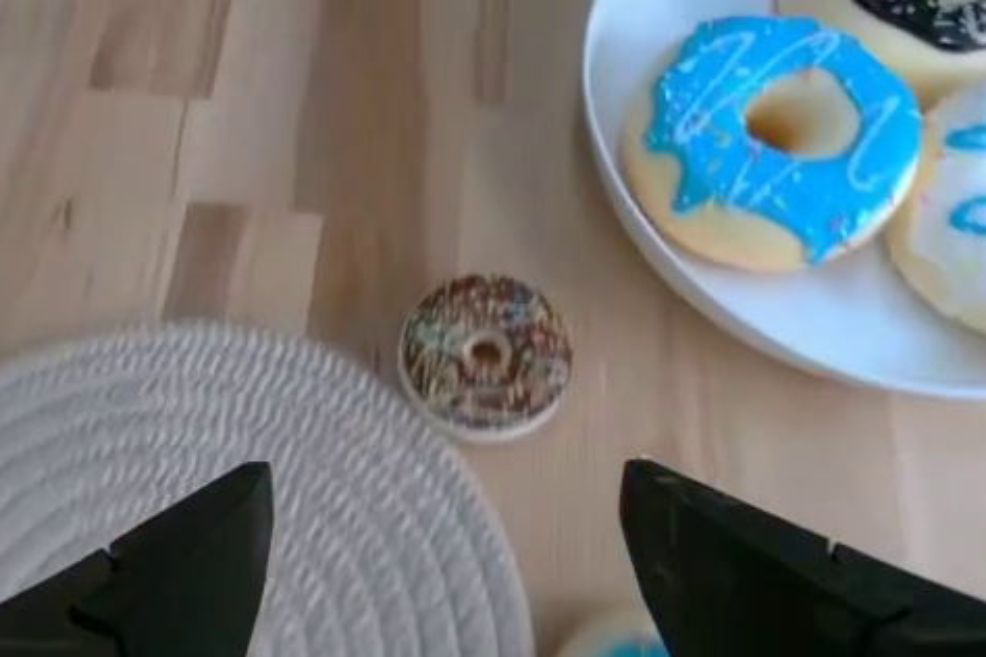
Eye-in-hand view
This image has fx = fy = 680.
[INFO] nearer to end effector the brown sprinkled donut at [485, 354] vs the white plate at [797, 327]: brown sprinkled donut
